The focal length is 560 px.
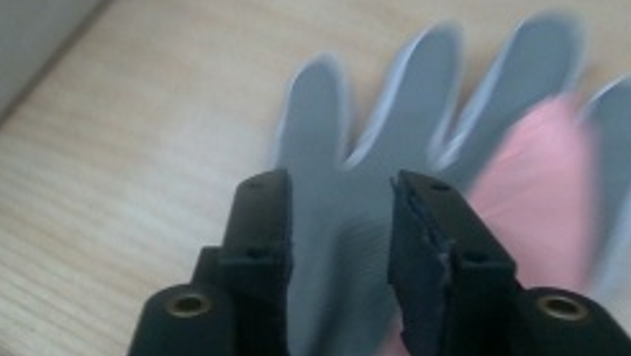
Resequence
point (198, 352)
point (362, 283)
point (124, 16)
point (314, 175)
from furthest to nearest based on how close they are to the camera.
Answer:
point (124, 16), point (314, 175), point (362, 283), point (198, 352)

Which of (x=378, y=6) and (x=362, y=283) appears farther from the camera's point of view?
(x=378, y=6)

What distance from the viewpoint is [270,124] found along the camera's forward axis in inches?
8.32

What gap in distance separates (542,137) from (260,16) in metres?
0.128

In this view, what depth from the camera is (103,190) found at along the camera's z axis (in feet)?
0.661

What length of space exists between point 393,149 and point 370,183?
0.050 ft

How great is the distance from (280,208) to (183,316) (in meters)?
0.028

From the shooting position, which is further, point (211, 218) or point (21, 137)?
point (21, 137)

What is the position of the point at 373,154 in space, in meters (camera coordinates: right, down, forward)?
(0.018, -0.007, 0.182)

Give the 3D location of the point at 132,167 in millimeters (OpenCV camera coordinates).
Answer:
(-69, -4, 206)

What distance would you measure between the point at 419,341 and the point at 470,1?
185 millimetres

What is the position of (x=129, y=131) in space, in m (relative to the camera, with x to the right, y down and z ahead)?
(-0.073, -0.018, 0.214)

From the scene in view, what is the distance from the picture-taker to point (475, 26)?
229 millimetres

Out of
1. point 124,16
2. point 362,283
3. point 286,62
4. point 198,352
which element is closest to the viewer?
point 198,352

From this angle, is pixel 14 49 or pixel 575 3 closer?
pixel 14 49

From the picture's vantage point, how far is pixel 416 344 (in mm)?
89

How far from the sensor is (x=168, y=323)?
2.60 inches

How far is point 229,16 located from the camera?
0.243 metres

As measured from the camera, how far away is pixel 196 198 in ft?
0.647

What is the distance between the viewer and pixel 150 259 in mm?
186

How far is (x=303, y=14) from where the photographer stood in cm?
24.0

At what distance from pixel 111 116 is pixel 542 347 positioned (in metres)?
0.194

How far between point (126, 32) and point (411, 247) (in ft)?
0.638
